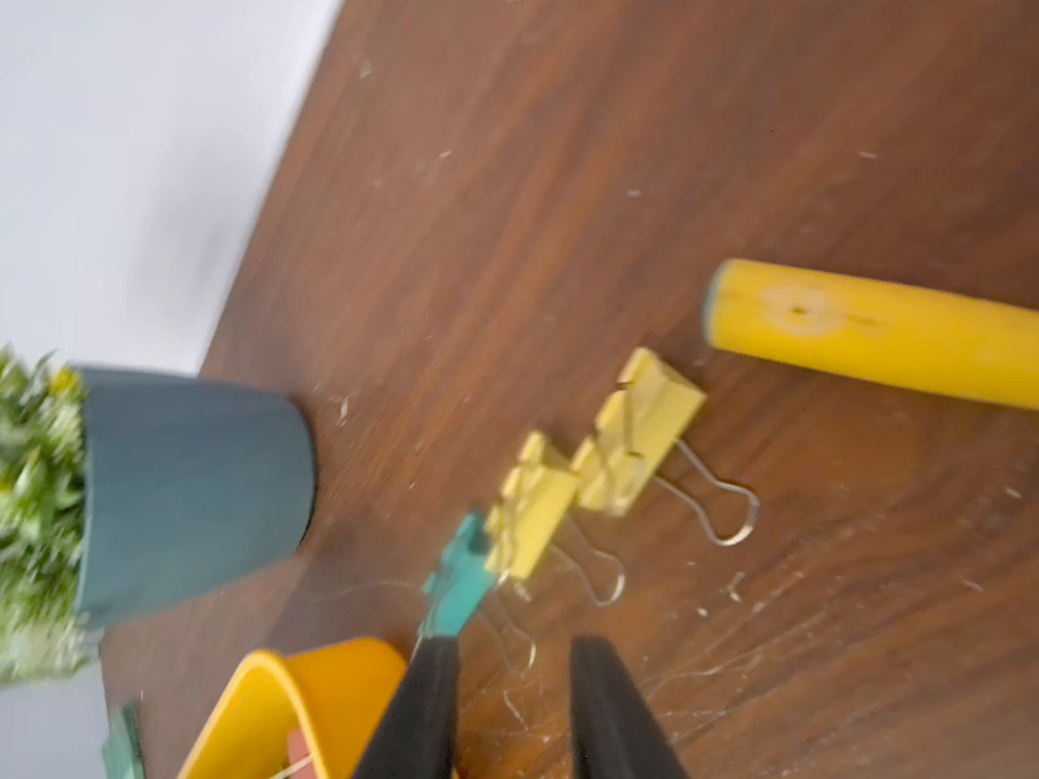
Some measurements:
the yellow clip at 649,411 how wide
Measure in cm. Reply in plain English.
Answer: Looks like 2.6 centimeters.
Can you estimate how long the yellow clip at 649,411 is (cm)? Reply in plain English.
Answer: 6.0 centimeters end to end.
